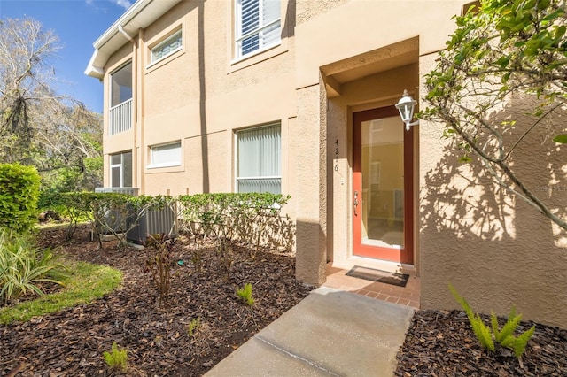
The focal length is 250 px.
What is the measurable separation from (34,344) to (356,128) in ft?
19.0

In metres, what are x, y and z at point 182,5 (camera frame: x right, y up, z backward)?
(-3.38, 6.14, -8.43)

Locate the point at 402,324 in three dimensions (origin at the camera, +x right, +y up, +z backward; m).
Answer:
(1.42, -1.62, -3.00)

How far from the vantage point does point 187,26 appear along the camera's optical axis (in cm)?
822

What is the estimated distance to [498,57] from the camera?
2.32 meters

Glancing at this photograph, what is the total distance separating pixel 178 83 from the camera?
339 inches

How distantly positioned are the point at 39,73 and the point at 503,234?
60.1ft

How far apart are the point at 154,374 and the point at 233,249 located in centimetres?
378

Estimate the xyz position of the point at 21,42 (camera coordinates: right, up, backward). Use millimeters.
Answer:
(-12605, 7060, -12086)

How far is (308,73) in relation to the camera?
4.12 metres

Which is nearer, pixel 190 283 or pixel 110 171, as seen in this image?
pixel 190 283

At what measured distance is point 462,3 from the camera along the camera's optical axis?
298 cm

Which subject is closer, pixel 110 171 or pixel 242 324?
pixel 242 324

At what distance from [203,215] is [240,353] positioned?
4020 millimetres

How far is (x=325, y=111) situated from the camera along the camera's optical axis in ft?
13.4

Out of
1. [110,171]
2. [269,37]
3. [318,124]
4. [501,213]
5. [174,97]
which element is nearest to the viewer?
[501,213]

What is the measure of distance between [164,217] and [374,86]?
6.15 meters

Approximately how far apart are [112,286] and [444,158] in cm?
529

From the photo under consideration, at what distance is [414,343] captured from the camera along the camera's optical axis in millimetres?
2625

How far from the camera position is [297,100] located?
13.9 feet

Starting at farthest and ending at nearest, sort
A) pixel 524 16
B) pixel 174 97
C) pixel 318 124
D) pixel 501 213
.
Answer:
pixel 174 97
pixel 318 124
pixel 501 213
pixel 524 16

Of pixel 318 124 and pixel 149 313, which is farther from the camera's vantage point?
pixel 318 124

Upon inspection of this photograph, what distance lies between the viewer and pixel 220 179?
7.22m
